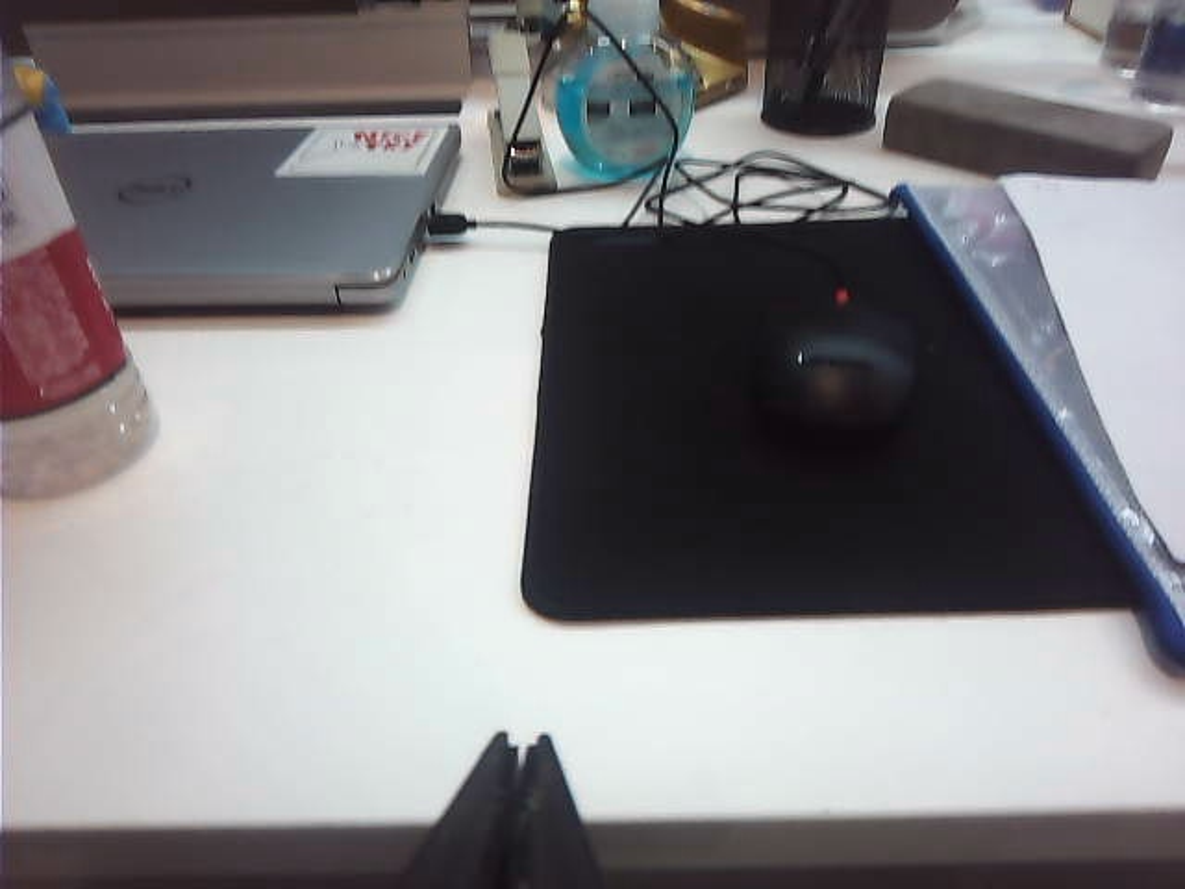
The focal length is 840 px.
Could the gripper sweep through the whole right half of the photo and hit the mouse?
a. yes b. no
a.
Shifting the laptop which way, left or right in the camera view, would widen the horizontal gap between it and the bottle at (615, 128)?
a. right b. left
b.
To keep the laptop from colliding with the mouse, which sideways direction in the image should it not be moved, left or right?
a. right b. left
a.
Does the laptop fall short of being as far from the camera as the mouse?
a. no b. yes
a.
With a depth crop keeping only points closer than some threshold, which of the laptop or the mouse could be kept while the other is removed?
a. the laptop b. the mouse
b.
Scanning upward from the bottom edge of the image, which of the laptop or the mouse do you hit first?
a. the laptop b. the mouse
b.
